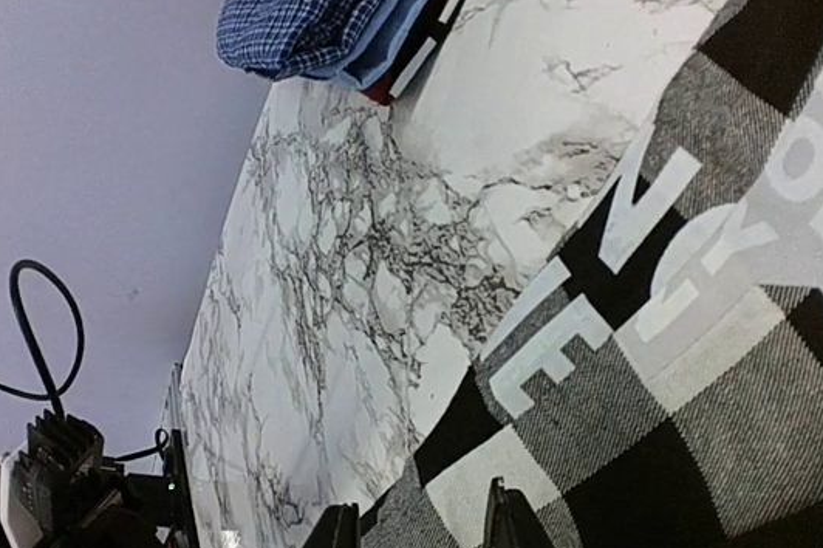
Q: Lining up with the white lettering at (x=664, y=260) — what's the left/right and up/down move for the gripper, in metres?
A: 0.059 to the right and 0.038 up
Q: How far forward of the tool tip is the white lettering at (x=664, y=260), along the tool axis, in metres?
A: 0.038
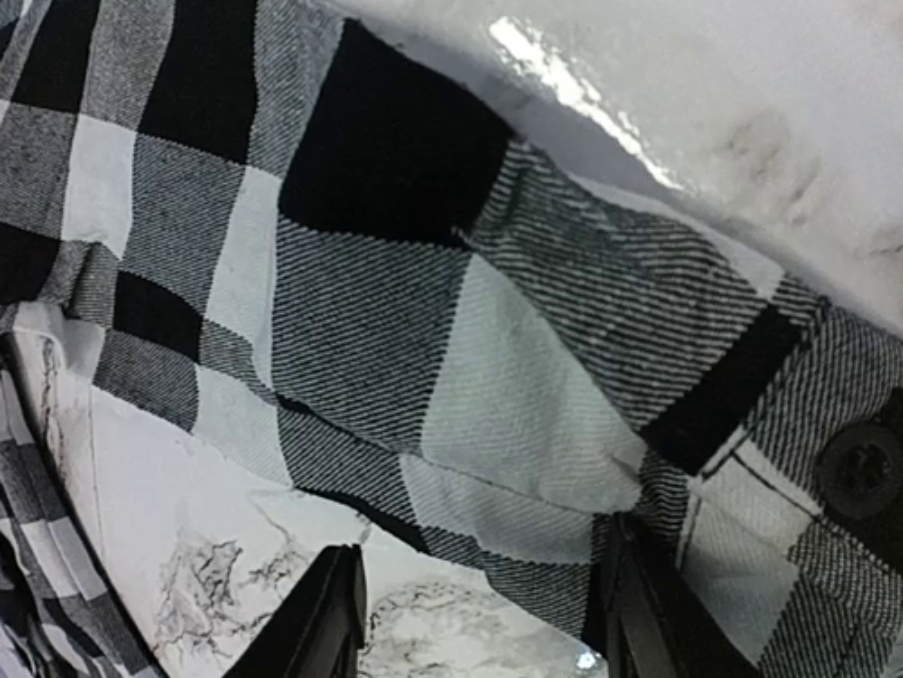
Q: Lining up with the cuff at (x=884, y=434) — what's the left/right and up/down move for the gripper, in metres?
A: 0.059 to the right and 0.033 up
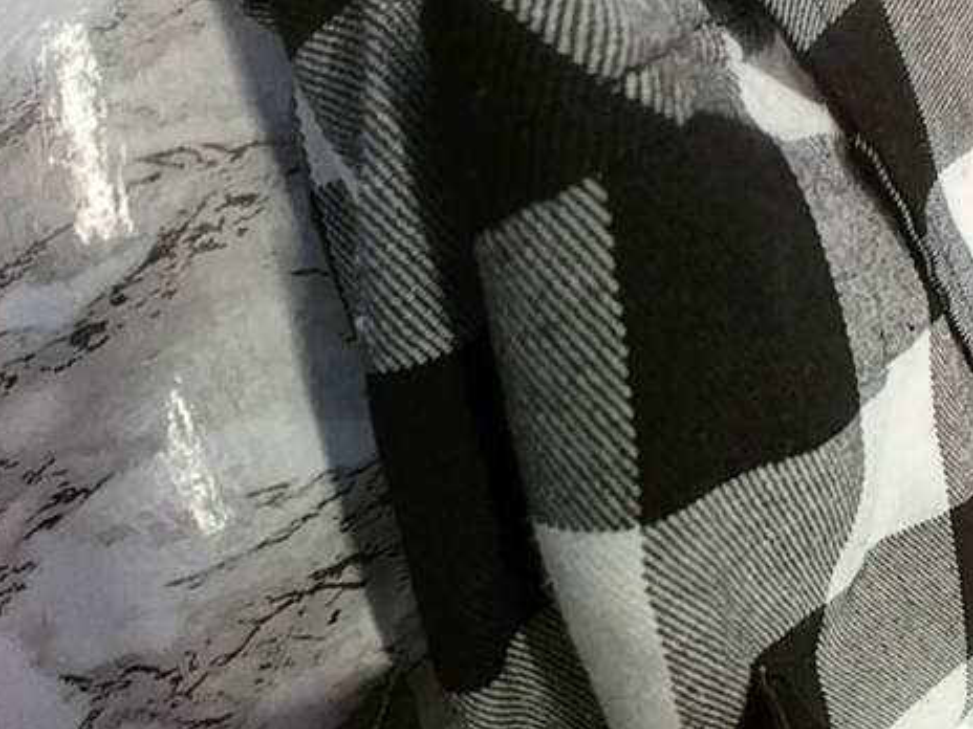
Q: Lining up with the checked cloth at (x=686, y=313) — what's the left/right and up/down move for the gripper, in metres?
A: 0.009 to the right and 0.063 up
